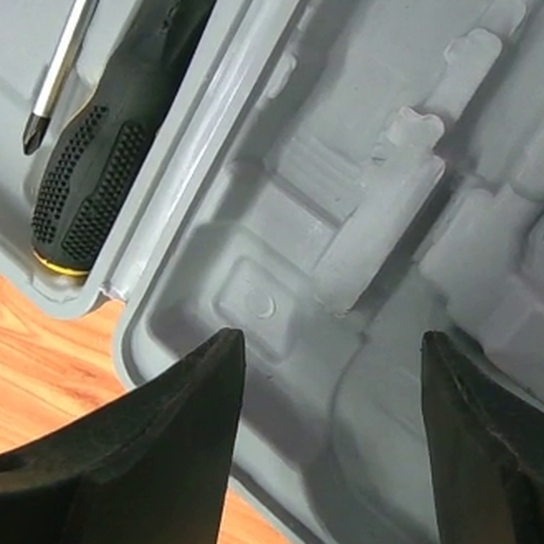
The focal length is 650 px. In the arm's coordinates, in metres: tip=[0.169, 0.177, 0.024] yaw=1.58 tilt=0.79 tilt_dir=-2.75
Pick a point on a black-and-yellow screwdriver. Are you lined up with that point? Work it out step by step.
Black-and-yellow screwdriver: at (104, 144)
Spot straight below the gripper: (343, 340)
Error right in the picture ~ -0.052 m
Error up in the picture ~ 0.046 m
Picture right, in the arm's axes = (cos(yaw), sin(yaw)) = (cos(1.58), sin(1.58)) = (-0.009, 1.000)
Picture up, in the arm's axes = (-sin(yaw), cos(yaw)) = (-1.000, -0.009)
Move = error right * picture right + error up * picture up = -0.052 * (-0.009, 1.000) + 0.046 * (-1.000, -0.009) = (-0.046, -0.052) m
Goal = tip + move = (0.169, 0.177) + (-0.046, -0.052) = (0.123, 0.125) m
Distance to move = sqrt((-0.046)**2 + (-0.052)**2) = 0.069 m
Lined up (within 0.02 m)? 0.069 >= 0.02, so no
